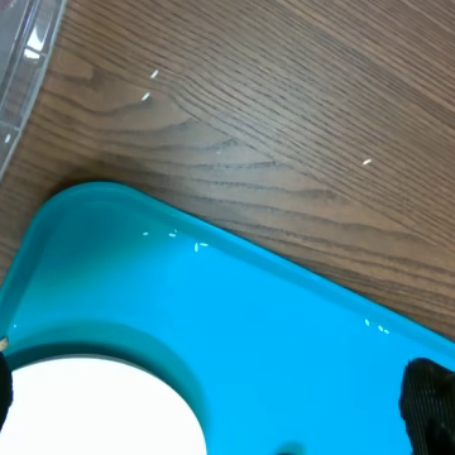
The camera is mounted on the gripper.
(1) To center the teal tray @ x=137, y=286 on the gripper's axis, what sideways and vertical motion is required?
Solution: It's 4.9 centimeters left and 9.0 centimeters down in the gripper's frame.
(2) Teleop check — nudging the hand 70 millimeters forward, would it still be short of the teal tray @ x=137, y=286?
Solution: yes
